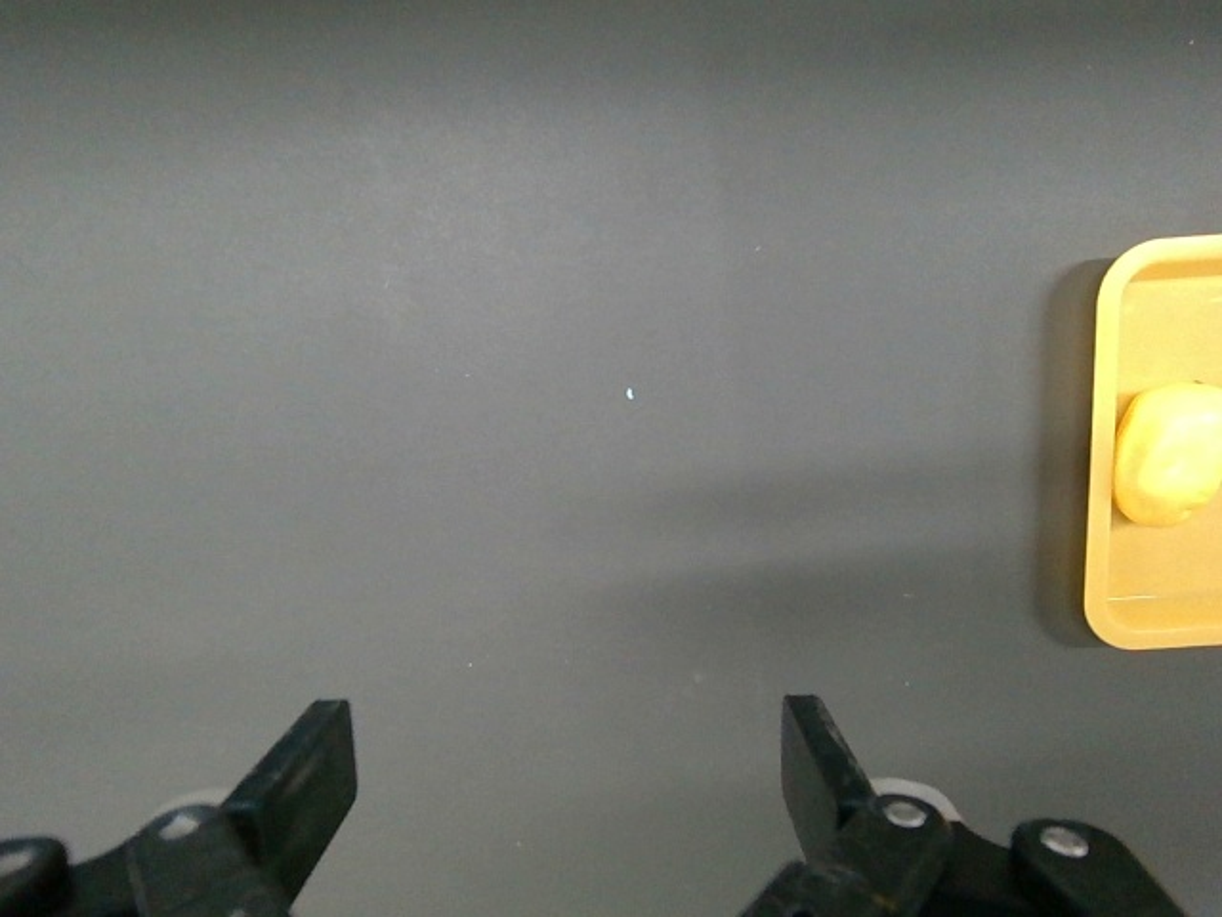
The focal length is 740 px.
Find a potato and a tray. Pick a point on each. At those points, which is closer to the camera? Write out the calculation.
Potato: pixel (1171, 451), depth ≈ 43.8 cm
Tray: pixel (1110, 574), depth ≈ 50.0 cm
Depths: 43.8 < 50.0
Closer: potato
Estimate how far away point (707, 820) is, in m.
0.540
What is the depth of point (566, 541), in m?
0.502
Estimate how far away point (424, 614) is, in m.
0.512
